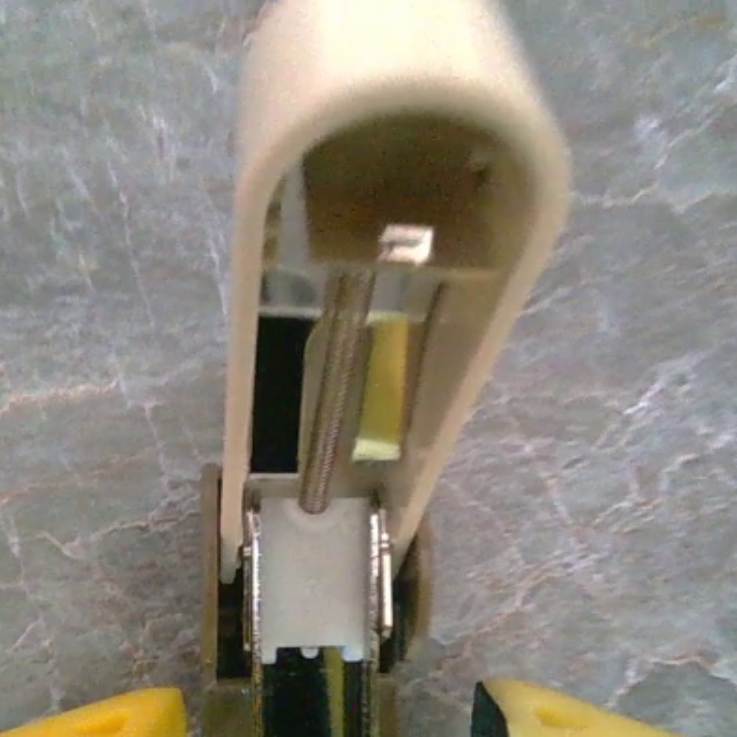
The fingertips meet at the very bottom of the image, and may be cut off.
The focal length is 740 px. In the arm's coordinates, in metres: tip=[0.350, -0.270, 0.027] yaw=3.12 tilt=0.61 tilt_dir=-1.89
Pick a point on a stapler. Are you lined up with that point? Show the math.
Stapler: pixel (317, 562)
Where the gripper would land if lowered straight down: (325, 723)
Error right in the image ≈ -0.002 m
Error up in the image ≈ 0.021 m
Image right, in the arm's axes = (cos(yaw), sin(yaw)) = (cos(3.12), sin(3.12)) = (-1.000, 0.022)
Image up, in the arm's axes = (-sin(yaw), cos(yaw)) = (-0.022, -1.000)
Move = error right × image right + error up × image up = -0.002 × (-1.000, 0.022) + 0.021 × (-0.022, -1.000) = (0.002, -0.021) m
New position = tip + move = (0.350, -0.270) + (0.002, -0.021) = (0.352, -0.291) m
Length of the move = √(0.002² + (-0.021)²) = 0.021 m
Lined up (within 0.02 m)? 0.021 ≥ 0.02, so no
